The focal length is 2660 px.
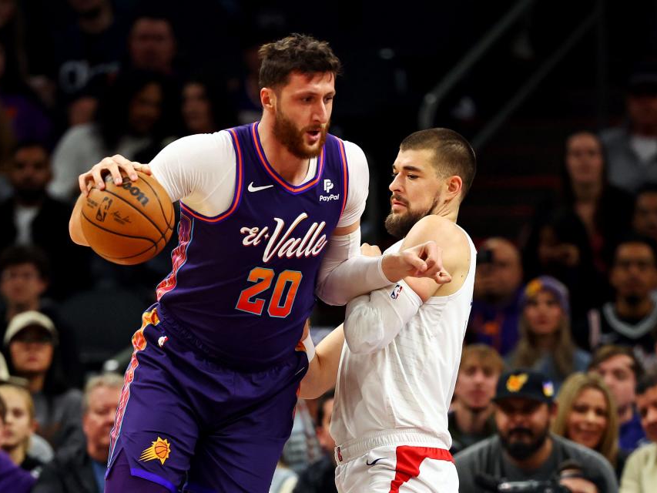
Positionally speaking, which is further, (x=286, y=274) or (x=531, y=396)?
(x=531, y=396)

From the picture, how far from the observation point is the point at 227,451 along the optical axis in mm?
10384

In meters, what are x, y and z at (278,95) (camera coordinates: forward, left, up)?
(10.17, 0.19, 0.58)

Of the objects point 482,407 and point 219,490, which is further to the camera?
point 482,407

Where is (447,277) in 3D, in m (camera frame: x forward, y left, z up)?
(9.84, -0.44, -0.12)

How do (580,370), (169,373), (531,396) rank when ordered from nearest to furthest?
1. (169,373)
2. (531,396)
3. (580,370)

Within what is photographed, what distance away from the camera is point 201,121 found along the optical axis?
2088cm

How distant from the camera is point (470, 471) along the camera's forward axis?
14.9 meters

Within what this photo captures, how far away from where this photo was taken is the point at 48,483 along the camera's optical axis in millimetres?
15256

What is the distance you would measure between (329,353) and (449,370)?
86 cm

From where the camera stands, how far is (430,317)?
1040 cm

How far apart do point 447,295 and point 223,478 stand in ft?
3.70

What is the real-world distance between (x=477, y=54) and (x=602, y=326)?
3.28m

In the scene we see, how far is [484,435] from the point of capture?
54.5ft

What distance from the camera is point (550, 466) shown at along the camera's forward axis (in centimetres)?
1487

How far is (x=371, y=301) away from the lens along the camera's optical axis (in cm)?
1036

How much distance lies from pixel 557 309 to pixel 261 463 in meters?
7.67

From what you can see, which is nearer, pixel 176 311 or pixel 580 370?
pixel 176 311

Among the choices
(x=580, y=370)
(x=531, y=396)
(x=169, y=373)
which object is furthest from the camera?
(x=580, y=370)

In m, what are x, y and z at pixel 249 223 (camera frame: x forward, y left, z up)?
(10.09, 0.30, 0.09)

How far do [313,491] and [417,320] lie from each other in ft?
17.2

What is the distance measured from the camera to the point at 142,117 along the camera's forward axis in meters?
21.1

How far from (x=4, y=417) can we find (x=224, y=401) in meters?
5.48
